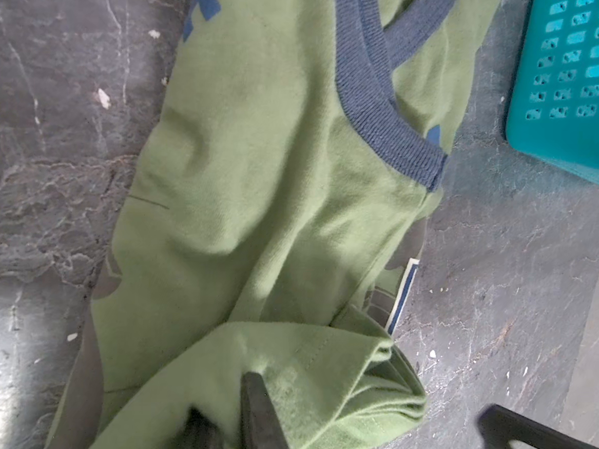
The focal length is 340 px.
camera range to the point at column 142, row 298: 10.8 cm.
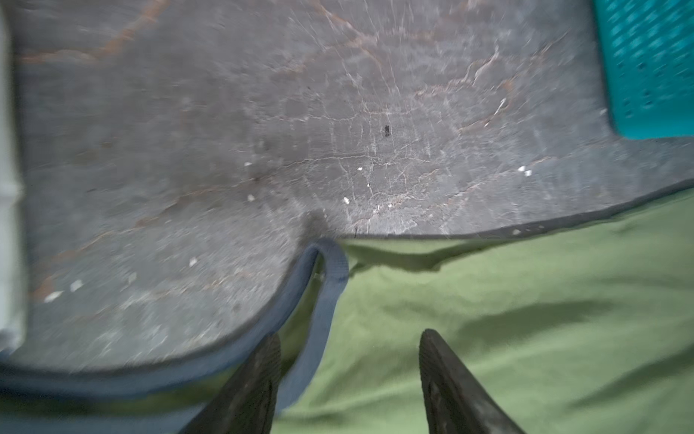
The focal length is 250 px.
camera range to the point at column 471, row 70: 23.2 cm.
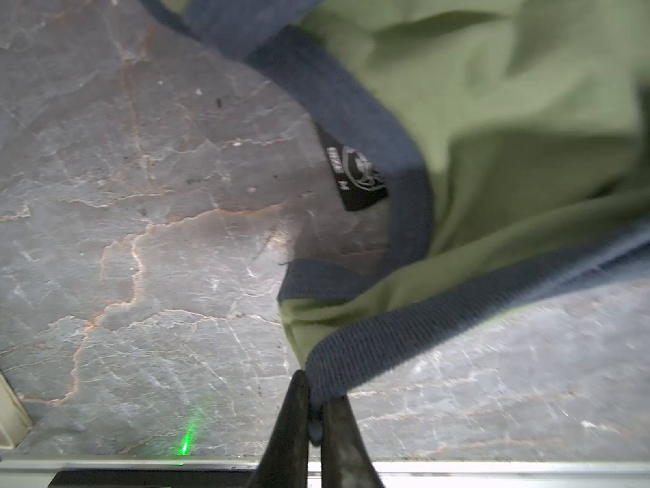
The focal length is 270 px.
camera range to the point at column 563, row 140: 10.5 cm.
